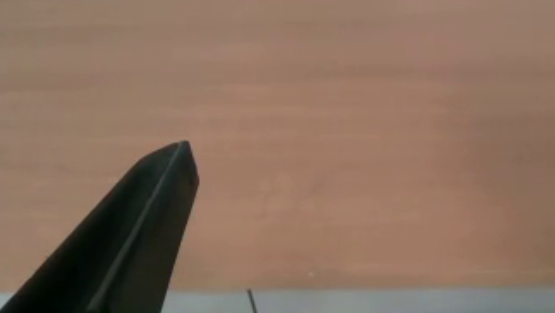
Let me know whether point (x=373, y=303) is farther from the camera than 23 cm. yes
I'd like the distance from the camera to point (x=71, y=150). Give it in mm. 508
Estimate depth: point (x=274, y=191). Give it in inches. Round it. 17
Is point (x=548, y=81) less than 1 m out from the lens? yes
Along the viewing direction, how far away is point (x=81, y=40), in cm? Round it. 66
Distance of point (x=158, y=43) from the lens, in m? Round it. 0.64
